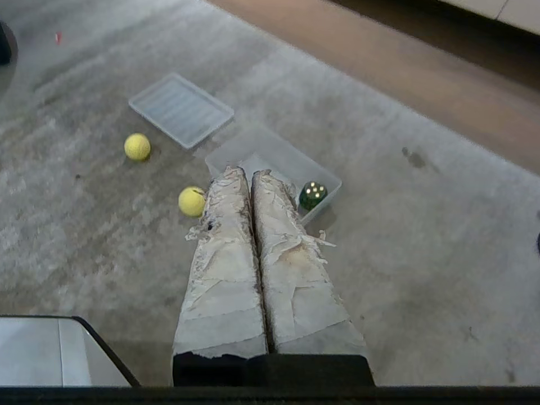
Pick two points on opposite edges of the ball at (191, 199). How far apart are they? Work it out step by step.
True span ≈ 6.6 cm
Endpoints: (191, 187), (191, 216)
Apparent span = 216 − 187 = 29 px
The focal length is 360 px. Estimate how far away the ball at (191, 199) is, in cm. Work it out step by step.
Depth = focal length × true span / apparent span = 360 × 6.6 / 29 = 81.9 cm
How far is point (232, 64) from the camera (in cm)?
114.9
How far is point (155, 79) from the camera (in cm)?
112.6
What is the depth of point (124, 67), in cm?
116.7
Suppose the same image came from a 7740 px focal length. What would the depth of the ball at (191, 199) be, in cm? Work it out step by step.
Depth = focal length × true span / apparent span = 7740 × 6.6 / 29 = 1761.5 cm
